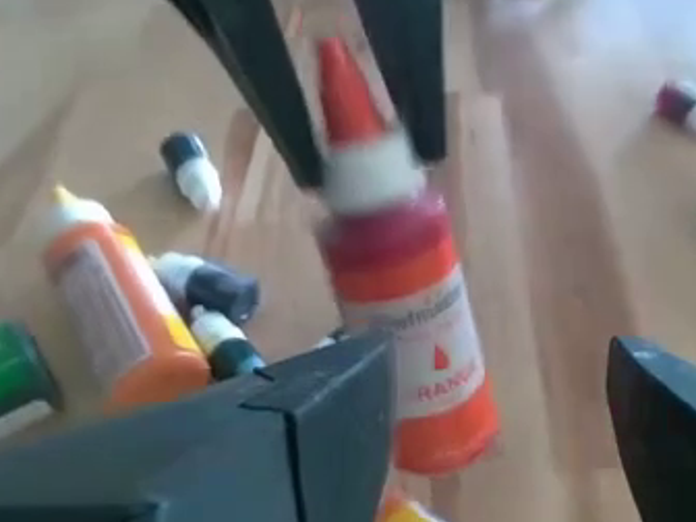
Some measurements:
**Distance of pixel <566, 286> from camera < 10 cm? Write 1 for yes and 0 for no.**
0

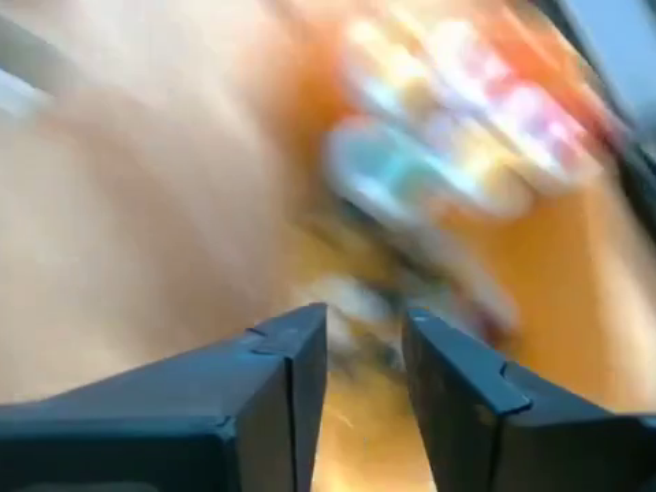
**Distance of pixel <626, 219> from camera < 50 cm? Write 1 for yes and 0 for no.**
1

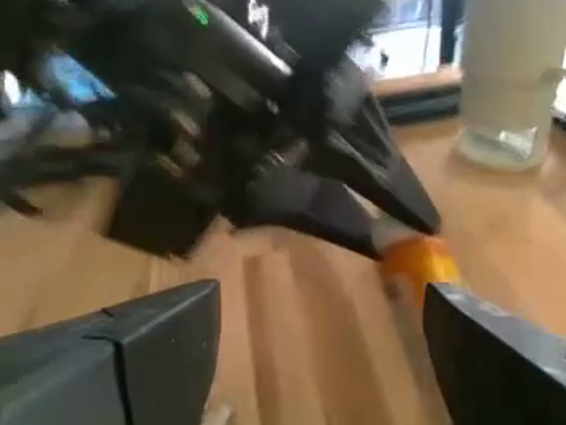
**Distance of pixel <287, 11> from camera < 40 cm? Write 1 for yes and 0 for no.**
1

